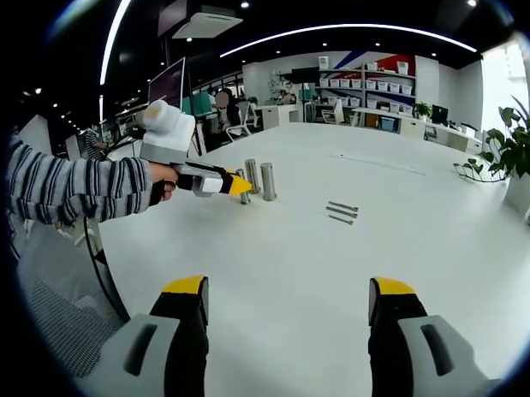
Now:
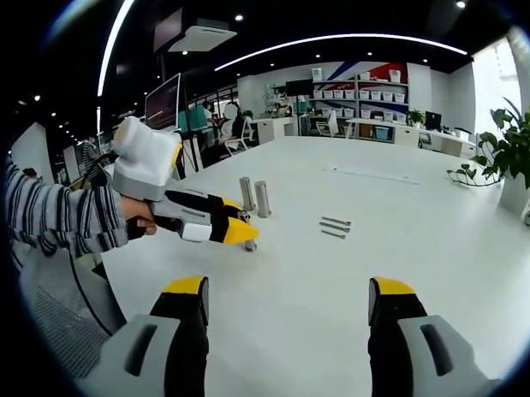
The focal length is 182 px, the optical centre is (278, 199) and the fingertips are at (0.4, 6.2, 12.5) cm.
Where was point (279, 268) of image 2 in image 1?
[283, 252]
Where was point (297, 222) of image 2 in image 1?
[303, 206]
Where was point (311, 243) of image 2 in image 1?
[317, 228]
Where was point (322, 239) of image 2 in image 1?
[329, 224]
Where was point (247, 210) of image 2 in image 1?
[251, 194]
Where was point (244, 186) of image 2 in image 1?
[249, 168]
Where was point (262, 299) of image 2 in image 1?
[265, 284]
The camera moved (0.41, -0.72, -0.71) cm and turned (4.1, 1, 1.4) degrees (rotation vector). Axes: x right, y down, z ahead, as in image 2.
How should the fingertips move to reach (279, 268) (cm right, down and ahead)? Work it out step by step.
In image 1: (283, 252)
Lens distortion: small
Without the rotation = (283, 252) rotated by (-4.1, -1, -1.4) degrees = (281, 266)
Disparity in x = 281 − 279 = 2 px, too small to triangulate
Depth ≈ 22.1 cm
Right of the camera ≈ 0.1 cm
Down from the camera ≈ 8.7 cm
From the fingertips = (right, down, depth) − fingertips = (0.1, 8.7, 22.1) − (0.4, 6.2, 12.5) = (-0.3, 2.5, 9.6) cm
If I closed now, would that point be between the fingertips? no
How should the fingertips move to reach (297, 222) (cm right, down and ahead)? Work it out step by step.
In image 1: (303, 206)
Lens distortion: small
Without the rotation = (303, 206) rotated by (-4.1, -1, -1.4) degrees = (300, 218)
Disparity in y = 218 − 222 = -4 px, too small to triangulate
Depth ≈ 30.6 cm
Right of the camera = (x − centre x) × depth ÷ focal length = (297 − 278) × 30.6 ÷ 182 = 3.2 cm
Down from the camera = (y − centre y) × depth ÷ focal length = (222 − 199) × 30.6 ÷ 182 = 3.9 cm
From the fingertips = (right, down, depth) − fingertips = (3.2, 3.9, 30.6) − (0.4, 6.2, 12.5) = (2.8, -2.3, 18.1) cm
If I closed now, would that point be between the fingertips? no
